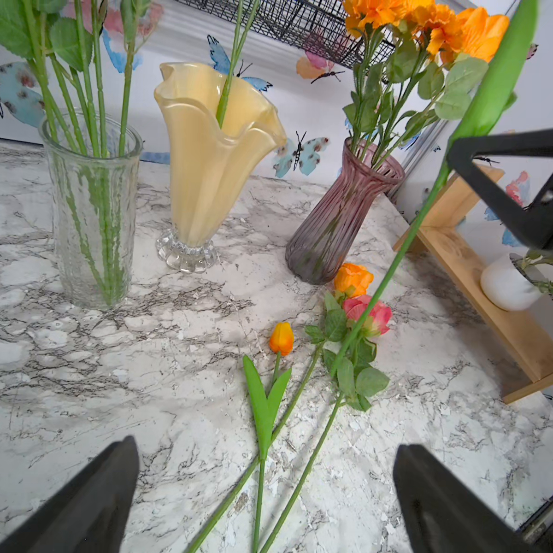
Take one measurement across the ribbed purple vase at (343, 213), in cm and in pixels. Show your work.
Physical span ≈ 20.0 cm
Endpoints: (306, 281), (370, 167)
Apparent span = sqrt((370 - 306)^2 + (281 - 167)^2) = 131 px
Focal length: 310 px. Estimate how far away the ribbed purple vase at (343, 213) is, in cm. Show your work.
Distance = focal length * physical span / apparent span = 310 * 20.0 / 131 = 47.3 cm
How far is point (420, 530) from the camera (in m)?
0.080
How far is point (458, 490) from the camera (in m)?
0.071
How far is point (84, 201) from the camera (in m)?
0.273
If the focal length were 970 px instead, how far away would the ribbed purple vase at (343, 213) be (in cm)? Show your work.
Distance = focal length * physical span / apparent span = 970 * 20.0 / 131 = 148.1 cm
